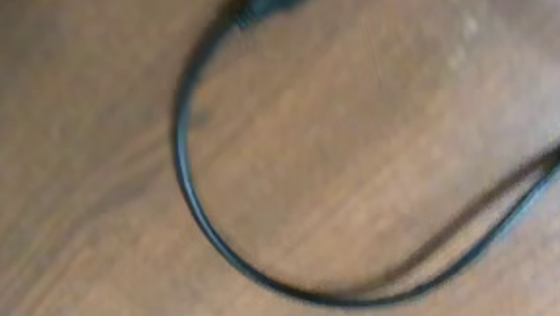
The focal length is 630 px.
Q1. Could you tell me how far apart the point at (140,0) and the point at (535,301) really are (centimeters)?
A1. About 23.3 centimeters, straight-line.

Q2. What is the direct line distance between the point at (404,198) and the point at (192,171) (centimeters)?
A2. About 10.3 centimeters.

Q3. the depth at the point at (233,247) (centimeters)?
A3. Roughly 32.0 centimeters from the viewpoint.

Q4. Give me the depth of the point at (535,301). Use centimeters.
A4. About 30.4 centimeters.

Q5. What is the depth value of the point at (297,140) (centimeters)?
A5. 29.9 centimeters from the camera.

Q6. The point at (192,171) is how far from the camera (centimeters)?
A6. Somewhere near 31.2 centimeters.

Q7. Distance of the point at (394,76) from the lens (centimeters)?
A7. Approximately 28.4 centimeters.

